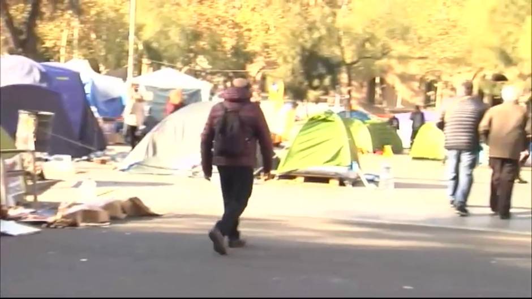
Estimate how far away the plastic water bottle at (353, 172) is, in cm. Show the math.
Endpoints: (353, 161), (354, 184)
Physical size ≈ 37.1 cm
Size in pixels = √((354 - 353)² + (184 - 161)²) = 23 px
Focal length ≈ 940 px
Depth = focal length · physical size / size in pixels = 940 · 37.1 / 23 = 1516.3 cm
